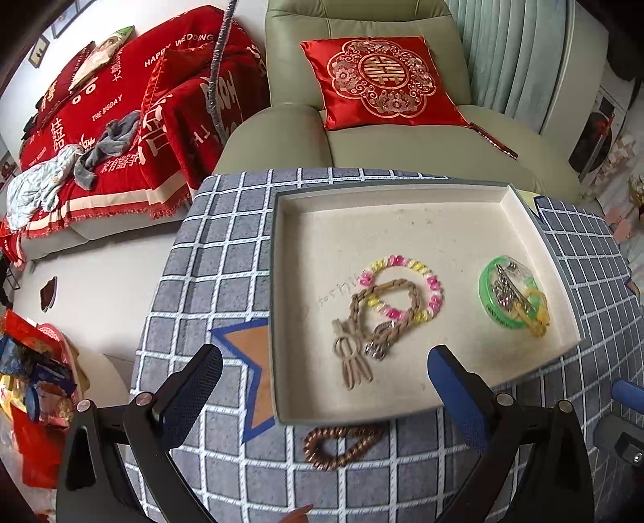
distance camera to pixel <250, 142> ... 17.7 inches
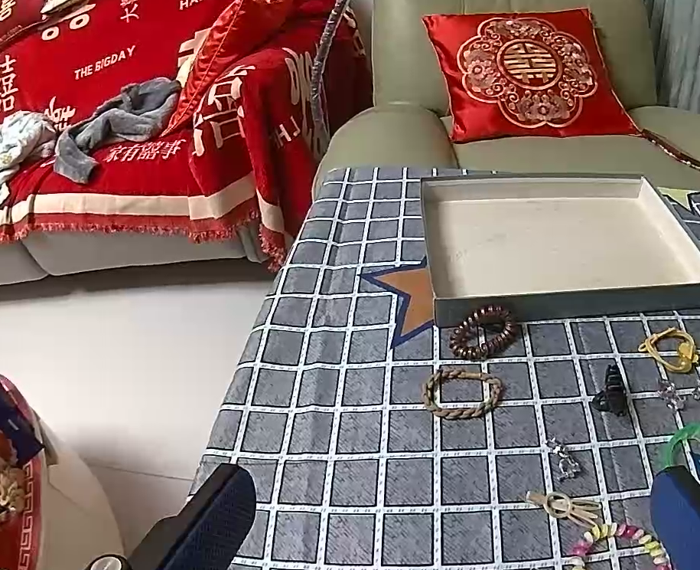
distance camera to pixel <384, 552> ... 10.7 inches
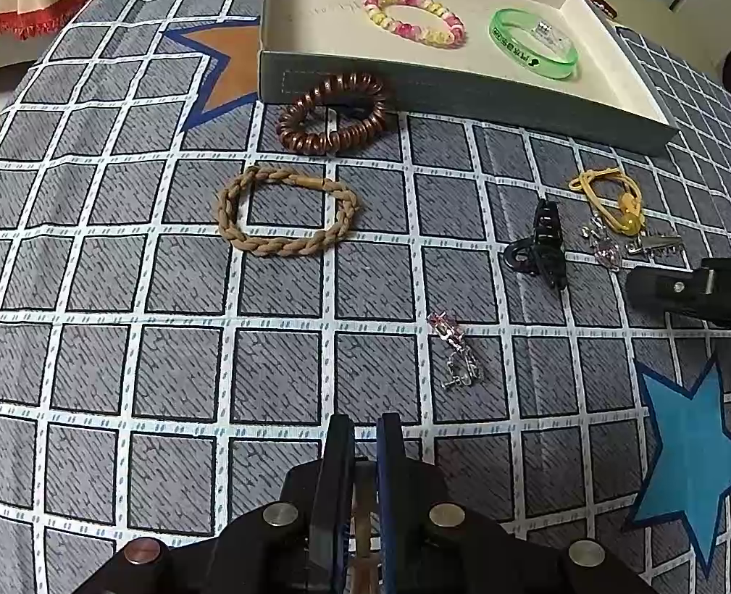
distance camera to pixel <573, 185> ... 9.6 inches
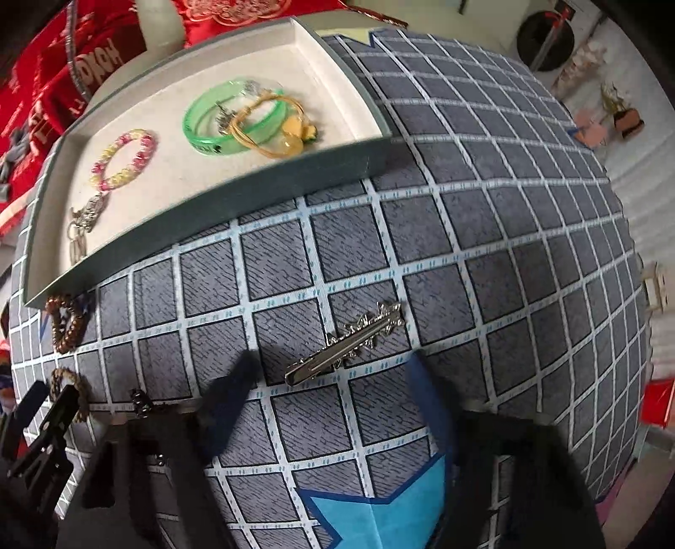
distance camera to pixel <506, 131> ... 5.4 inches
